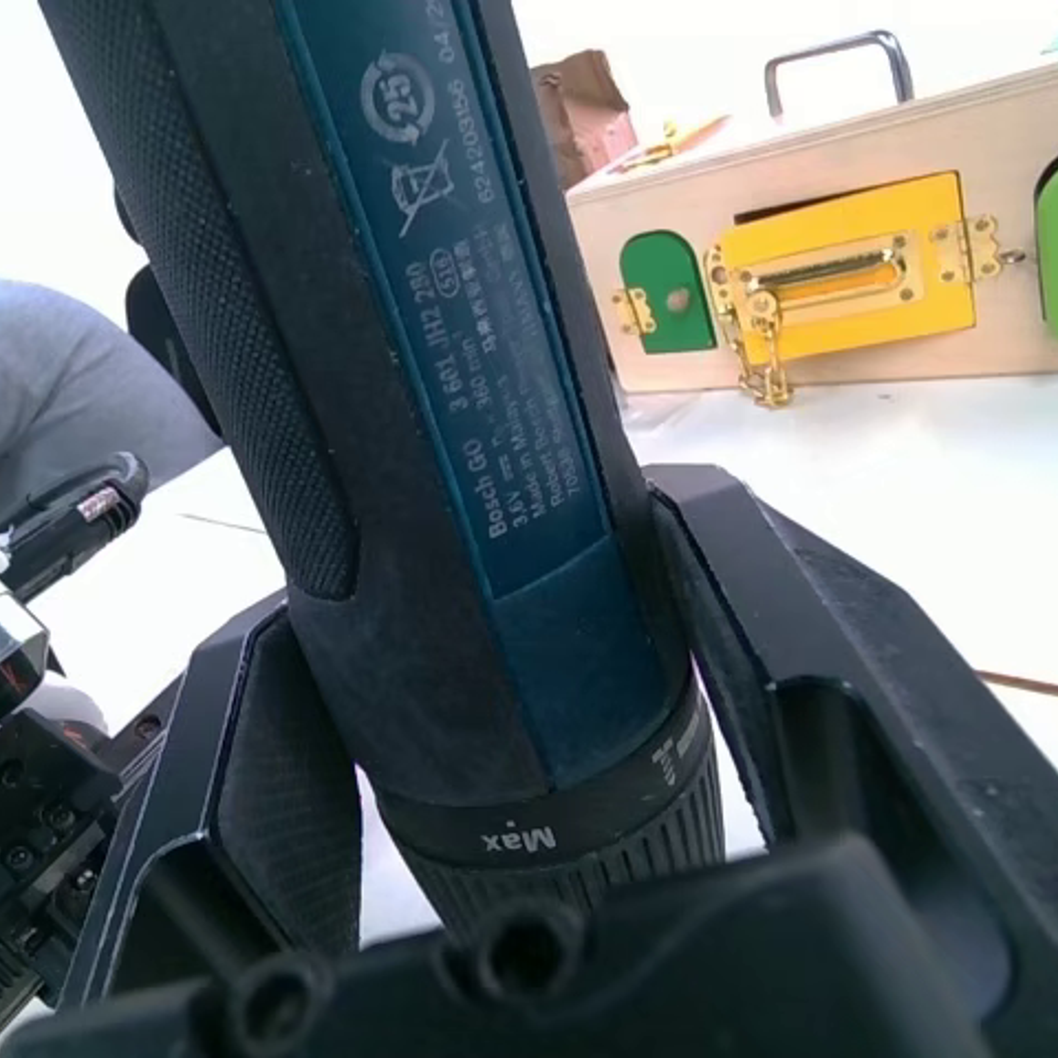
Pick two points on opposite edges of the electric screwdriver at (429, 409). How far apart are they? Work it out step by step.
True span: about 3.1 cm
Edges: (248, 483), (602, 340)
Span in pixels = sqrt((602 - 248)^2 + (483 - 340)^2) = 382 px
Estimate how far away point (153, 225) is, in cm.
6.3
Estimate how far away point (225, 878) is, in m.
0.062
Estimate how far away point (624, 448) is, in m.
0.074
